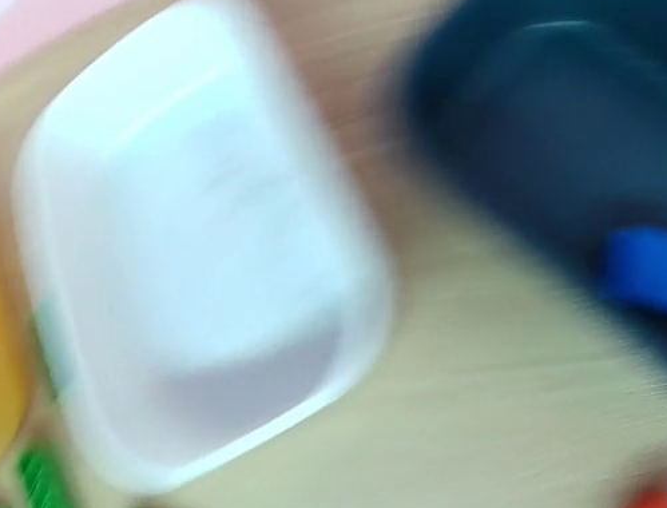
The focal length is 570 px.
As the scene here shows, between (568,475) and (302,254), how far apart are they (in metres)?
0.177

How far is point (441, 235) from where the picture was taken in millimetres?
284

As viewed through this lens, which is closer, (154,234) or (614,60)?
(614,60)

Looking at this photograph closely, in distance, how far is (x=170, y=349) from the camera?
1.028 feet

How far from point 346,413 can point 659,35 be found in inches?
10.31

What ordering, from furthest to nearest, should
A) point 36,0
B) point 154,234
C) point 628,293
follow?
1. point 36,0
2. point 154,234
3. point 628,293

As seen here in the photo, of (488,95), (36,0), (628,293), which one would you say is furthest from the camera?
(36,0)

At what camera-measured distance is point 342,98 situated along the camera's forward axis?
322 mm

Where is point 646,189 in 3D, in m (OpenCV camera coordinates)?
(0.158, -0.036, 0.254)

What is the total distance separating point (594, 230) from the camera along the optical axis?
0.845 feet

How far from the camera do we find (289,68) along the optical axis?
33.9 centimetres

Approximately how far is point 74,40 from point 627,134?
434 millimetres

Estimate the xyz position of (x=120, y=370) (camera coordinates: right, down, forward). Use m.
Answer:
(-0.116, 0.061, 0.283)

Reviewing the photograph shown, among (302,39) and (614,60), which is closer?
(614,60)

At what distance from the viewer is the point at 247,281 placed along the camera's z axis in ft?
1.012

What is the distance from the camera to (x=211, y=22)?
1.000 feet

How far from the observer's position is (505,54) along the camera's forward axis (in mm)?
287

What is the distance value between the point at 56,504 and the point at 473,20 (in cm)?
36.7

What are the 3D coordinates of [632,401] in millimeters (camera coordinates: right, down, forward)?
(142, 69, 235)

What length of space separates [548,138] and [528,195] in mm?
35

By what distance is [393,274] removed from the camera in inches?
11.28

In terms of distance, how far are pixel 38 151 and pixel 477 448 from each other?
304 millimetres

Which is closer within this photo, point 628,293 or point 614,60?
point 628,293
